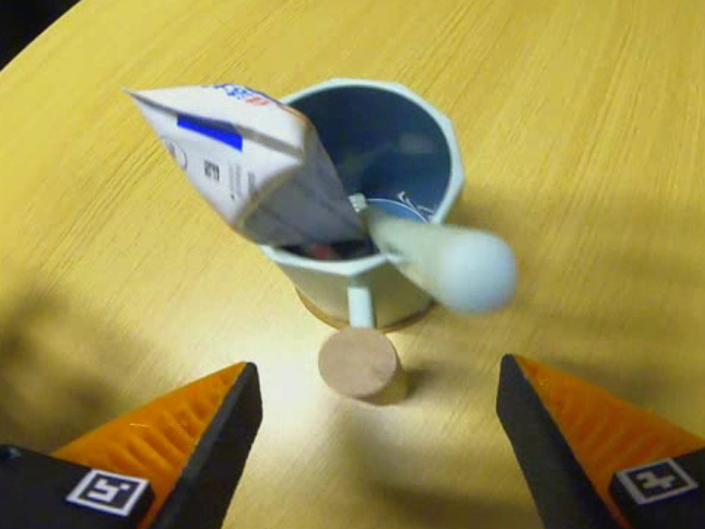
### i need the depth for the pale cup at (323, 287)
(A) 0.145 metres (B) 0.073 metres
A

### Compare the depth of the white toothpaste tube at (253, 165) and the pale toothbrush at (447, 260). Which is farther?
(A) the white toothpaste tube (B) the pale toothbrush
A

### Would the surface at (183, 491) be more than 0.04 metres from the camera in this shot?
(A) No (B) Yes
B

